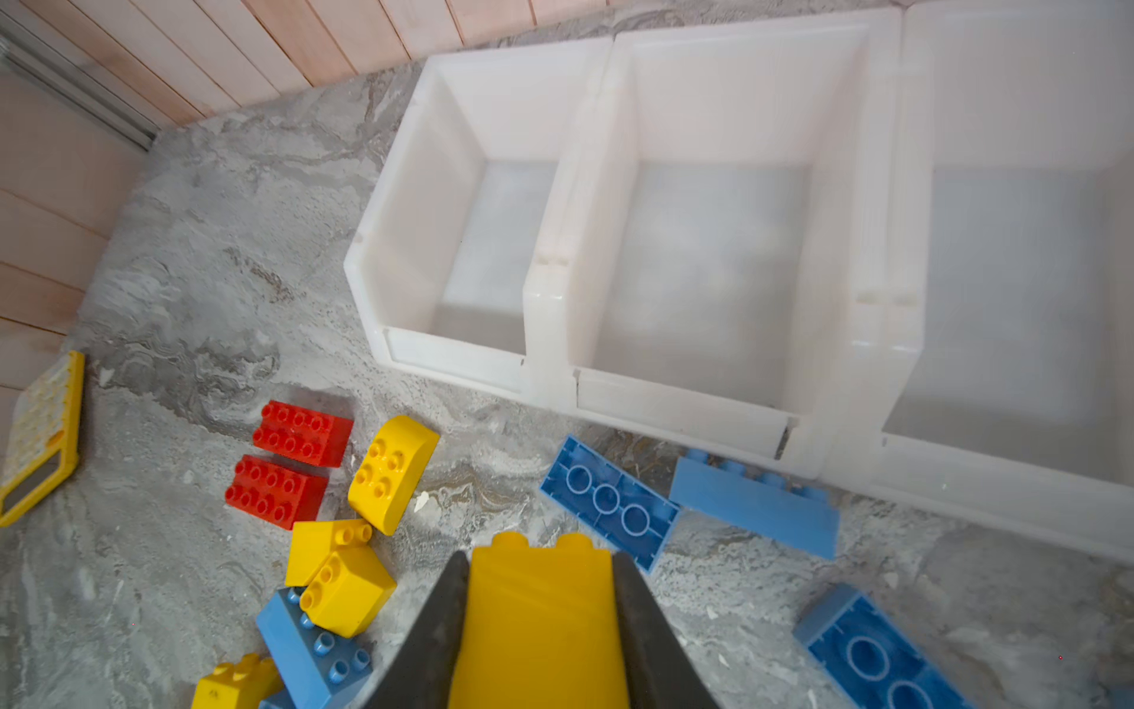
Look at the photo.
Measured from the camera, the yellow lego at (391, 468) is 23.6 centimeters away.
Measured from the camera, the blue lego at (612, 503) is 19.6 centimeters away.
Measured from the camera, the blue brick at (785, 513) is 16.3 centimeters away.
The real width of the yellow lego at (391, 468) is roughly 3.6 centimeters.
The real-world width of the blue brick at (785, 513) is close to 2.4 centimeters.
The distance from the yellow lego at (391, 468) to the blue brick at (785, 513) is 20.4 centimeters.
